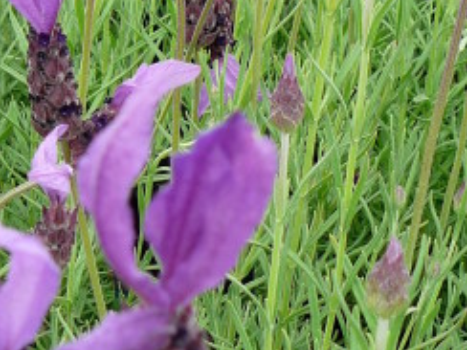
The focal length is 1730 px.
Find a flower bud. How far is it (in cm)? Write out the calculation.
Location: (389, 284)
Edges: (383, 318), (395, 238)
Apparent span = sqrt((395 - 383)**2 + (318 - 238)**2) = 81 px
Physical span ~ 1.8 cm
Depth = focal length * physical span / apparent span = 1730 * 1.8 / 81 = 38.4 cm
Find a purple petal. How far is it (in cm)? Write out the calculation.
Location: (211, 207)
Edges: (169, 305), (249, 125)
Apparent span = sqrt((249 - 169)**2 + (305 - 125)**2) = 197 px
Physical span ~ 2.9 cm
Depth = focal length * physical span / apparent span = 1730 * 2.9 / 197 = 25.5 cm
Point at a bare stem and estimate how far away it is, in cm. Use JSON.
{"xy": [441, 106], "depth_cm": 44.2}
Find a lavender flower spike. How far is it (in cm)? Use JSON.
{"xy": [175, 234], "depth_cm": 26.1}
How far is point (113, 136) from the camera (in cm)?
26.0
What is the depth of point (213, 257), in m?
0.259
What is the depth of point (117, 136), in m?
0.260
